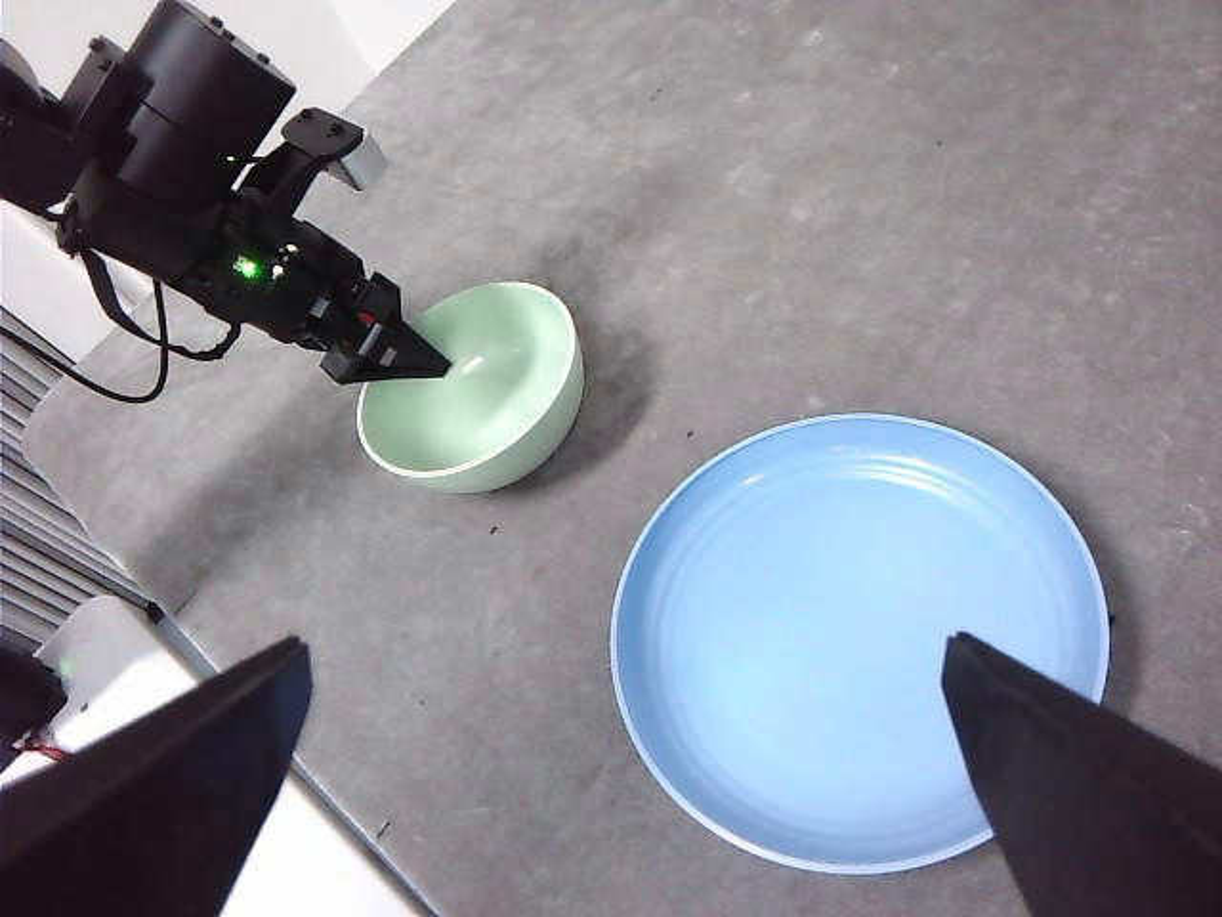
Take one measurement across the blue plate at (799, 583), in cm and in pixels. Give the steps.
True span ≈ 19.7 cm
Edge pixels: (703, 824), (998, 453)
Apparent span = √((998 - 703)² + (824 - 453)²) = 474 px
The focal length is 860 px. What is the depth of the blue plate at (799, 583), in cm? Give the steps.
Depth = focal length · true span / apparent span = 860 · 19.7 / 474 = 35.7 cm
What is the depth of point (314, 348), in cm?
48.1
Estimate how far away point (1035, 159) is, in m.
0.487
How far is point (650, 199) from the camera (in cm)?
58.9
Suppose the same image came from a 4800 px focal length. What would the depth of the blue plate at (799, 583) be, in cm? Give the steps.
Depth = focal length · true span / apparent span = 4800 · 19.7 / 474 = 199.5 cm
